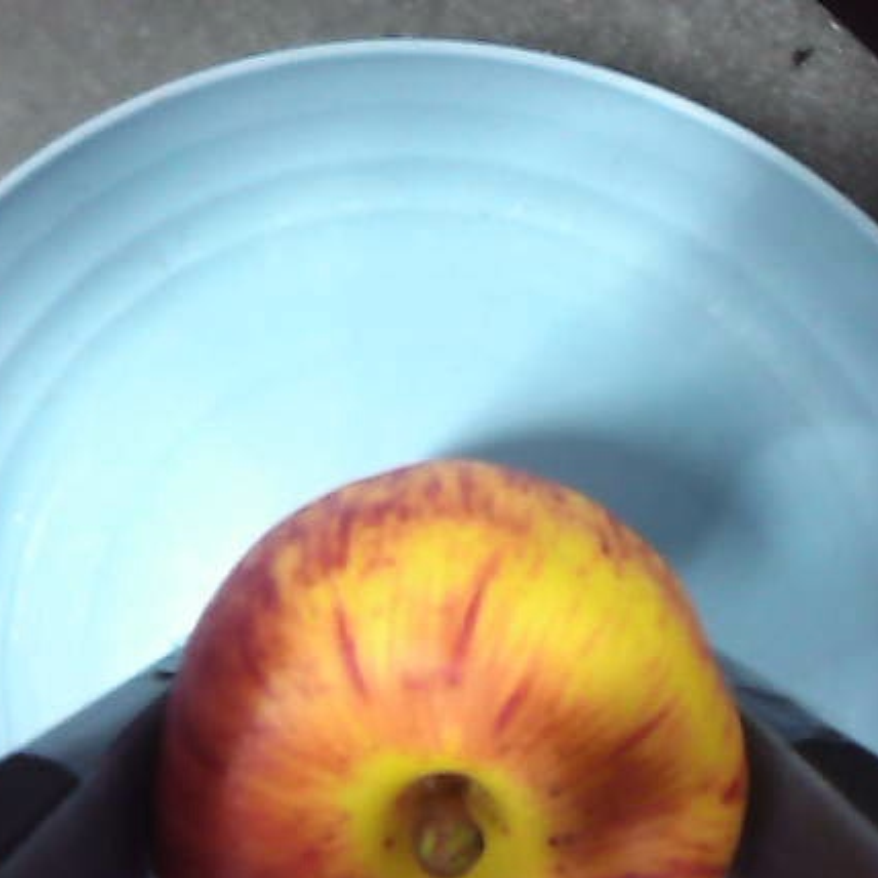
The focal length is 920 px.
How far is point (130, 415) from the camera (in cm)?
15.5
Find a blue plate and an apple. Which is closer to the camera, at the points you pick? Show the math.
Blue plate: pixel (312, 267), depth: about 15.1 cm
Apple: pixel (450, 696), depth: about 8.3 cm
Depths: 8.3 < 15.1
Closer to the camera: apple
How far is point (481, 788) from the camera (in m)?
0.087
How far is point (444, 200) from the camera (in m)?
0.144
